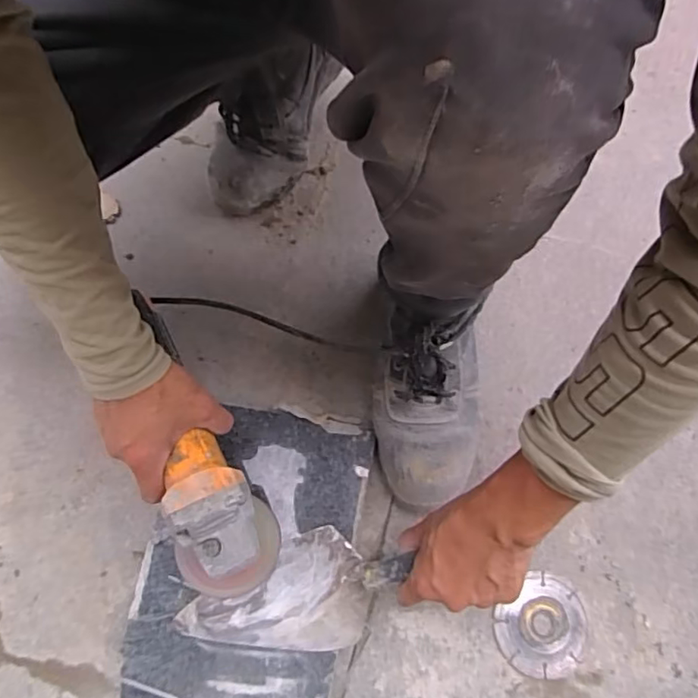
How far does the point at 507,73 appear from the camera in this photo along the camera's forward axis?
0.170 m

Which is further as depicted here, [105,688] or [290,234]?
[290,234]

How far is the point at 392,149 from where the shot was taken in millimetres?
217

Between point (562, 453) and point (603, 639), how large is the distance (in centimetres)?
33.3

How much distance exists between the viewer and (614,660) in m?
0.537

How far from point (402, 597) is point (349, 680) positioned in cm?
13.4

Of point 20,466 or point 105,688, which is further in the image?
point 20,466

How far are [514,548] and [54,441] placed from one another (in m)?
0.486

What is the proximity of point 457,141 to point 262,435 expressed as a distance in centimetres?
44.8

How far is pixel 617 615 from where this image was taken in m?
0.551

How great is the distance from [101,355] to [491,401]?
40.4 cm

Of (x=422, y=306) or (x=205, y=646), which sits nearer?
(x=422, y=306)

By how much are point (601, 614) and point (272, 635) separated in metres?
0.333

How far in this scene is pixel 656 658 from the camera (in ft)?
1.759

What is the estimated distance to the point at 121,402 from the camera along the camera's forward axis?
452 millimetres

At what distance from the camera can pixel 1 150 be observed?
0.338 meters

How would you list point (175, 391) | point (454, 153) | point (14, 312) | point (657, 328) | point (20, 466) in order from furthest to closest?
point (14, 312), point (20, 466), point (175, 391), point (657, 328), point (454, 153)

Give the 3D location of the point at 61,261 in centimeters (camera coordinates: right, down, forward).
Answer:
(-19.2, -5.8, 38.5)

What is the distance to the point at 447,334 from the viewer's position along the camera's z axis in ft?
1.735

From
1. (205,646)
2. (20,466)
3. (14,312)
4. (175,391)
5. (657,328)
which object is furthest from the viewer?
(14,312)

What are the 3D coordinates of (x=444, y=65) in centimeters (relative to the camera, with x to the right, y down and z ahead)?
(2.9, -8.6, 17.4)

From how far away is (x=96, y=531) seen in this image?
574 millimetres

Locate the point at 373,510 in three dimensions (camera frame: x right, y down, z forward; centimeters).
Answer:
(2.7, 17.2, 58.5)
